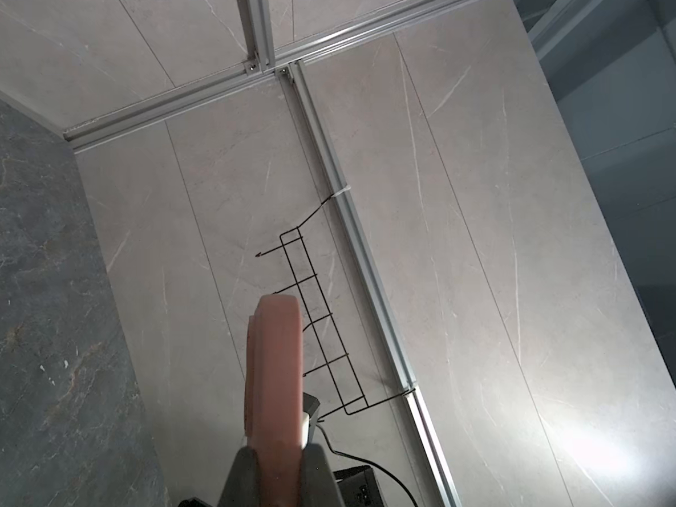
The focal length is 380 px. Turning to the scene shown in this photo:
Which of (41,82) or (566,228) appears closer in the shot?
(41,82)

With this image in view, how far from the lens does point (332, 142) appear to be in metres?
0.768

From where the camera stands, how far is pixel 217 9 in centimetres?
59.0

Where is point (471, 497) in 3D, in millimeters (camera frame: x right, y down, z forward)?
(237, 418, 747)

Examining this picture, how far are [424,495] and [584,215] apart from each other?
58.2 centimetres

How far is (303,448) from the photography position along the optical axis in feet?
0.283

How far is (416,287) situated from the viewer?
0.776m

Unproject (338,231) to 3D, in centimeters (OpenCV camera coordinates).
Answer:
(-0.5, -4.1, 77.0)

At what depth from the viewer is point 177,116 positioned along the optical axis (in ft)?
2.497

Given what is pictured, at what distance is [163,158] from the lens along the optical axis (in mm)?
752

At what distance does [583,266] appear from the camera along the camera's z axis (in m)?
0.808

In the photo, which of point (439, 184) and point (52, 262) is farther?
point (439, 184)

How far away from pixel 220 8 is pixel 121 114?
0.297m

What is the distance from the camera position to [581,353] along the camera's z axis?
792mm

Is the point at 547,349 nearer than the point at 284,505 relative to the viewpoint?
No

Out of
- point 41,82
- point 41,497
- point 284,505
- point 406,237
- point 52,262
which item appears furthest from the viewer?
point 406,237

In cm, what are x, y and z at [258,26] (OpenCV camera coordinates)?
(-13.8, -35.8, 63.4)

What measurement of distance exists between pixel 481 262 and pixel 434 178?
17.6cm

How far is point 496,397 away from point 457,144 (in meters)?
0.460

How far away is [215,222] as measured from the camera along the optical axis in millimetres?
752

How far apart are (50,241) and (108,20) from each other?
0.318 metres

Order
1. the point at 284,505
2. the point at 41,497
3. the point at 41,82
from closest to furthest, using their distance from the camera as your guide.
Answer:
the point at 284,505, the point at 41,497, the point at 41,82

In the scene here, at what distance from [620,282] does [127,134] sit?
1007 mm
